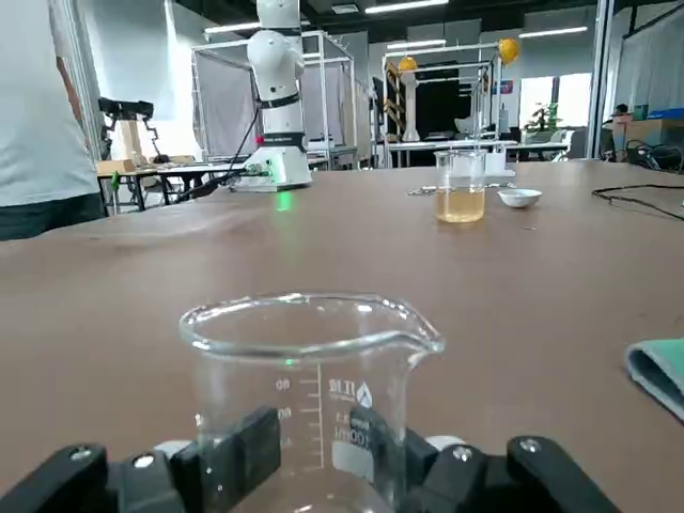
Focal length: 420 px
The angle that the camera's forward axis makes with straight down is 74 degrees.
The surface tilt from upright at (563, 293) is 90 degrees.
